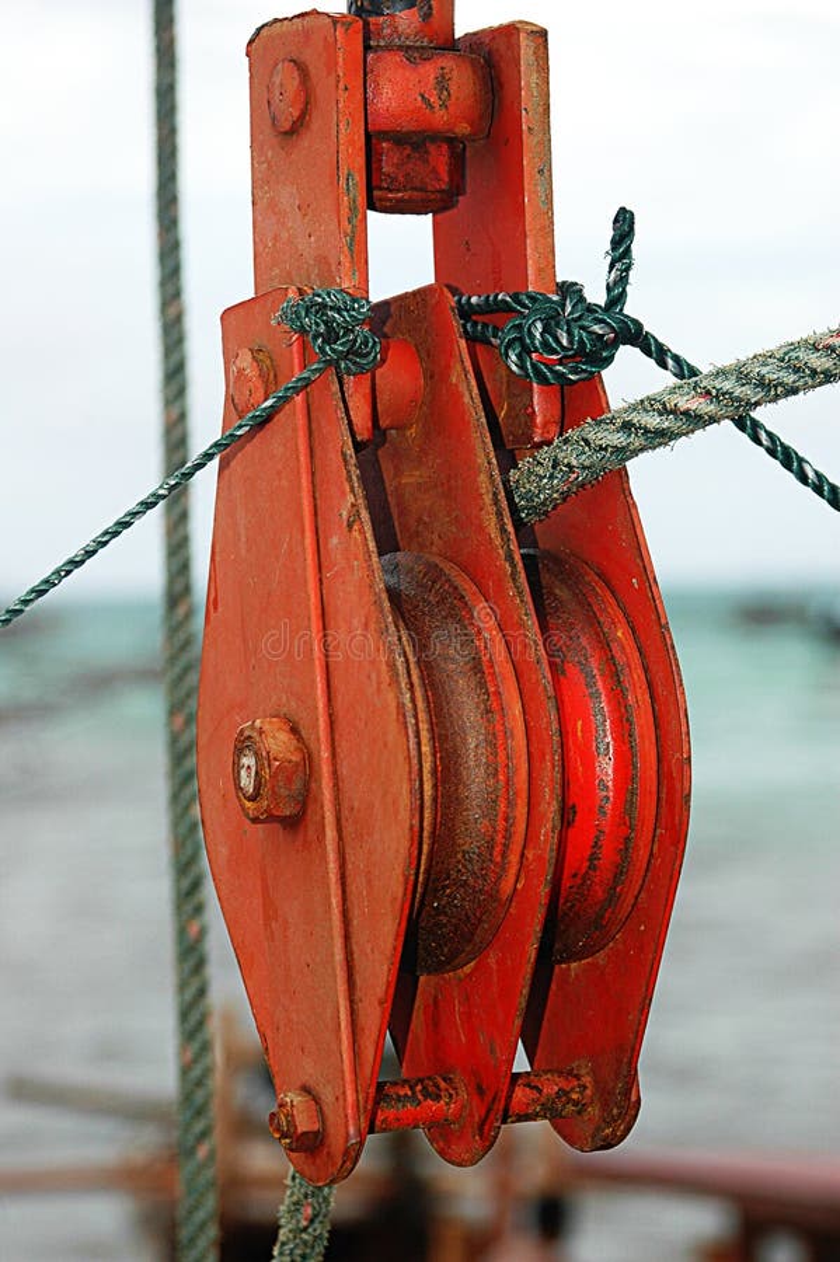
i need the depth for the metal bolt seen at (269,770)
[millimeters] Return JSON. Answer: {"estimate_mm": 1101}
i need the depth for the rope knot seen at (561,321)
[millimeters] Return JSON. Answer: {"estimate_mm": 1110}
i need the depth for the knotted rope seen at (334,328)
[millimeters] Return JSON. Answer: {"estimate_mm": 1098}
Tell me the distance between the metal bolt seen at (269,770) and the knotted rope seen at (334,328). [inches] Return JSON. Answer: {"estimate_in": 7}
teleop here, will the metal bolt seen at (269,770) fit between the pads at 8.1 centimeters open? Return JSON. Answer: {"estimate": true}
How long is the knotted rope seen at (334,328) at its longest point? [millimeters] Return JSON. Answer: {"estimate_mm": 44}
